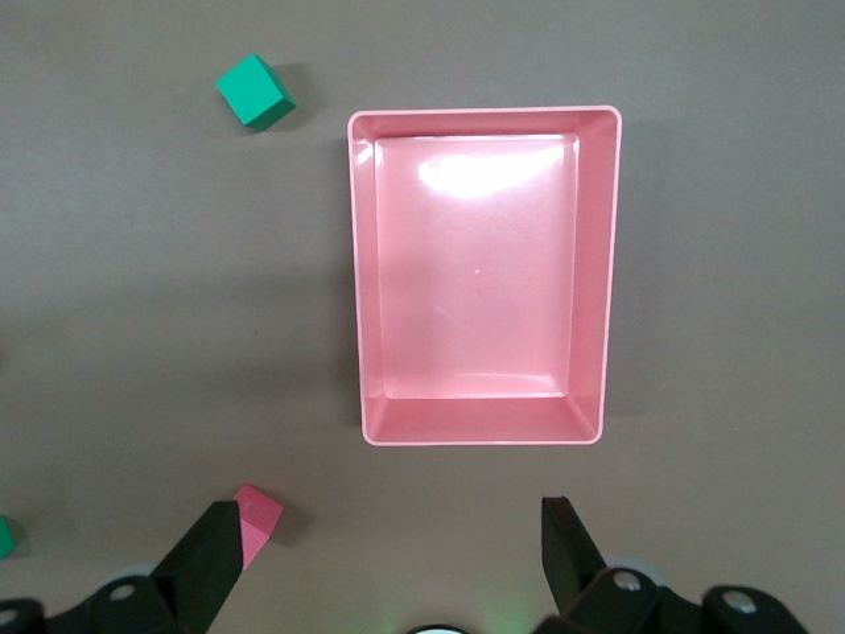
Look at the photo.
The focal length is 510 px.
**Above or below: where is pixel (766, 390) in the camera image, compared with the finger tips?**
Above.

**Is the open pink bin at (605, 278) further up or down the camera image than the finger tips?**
Up.

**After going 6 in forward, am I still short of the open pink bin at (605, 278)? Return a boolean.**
True

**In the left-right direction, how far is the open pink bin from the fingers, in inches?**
7.2 in right.

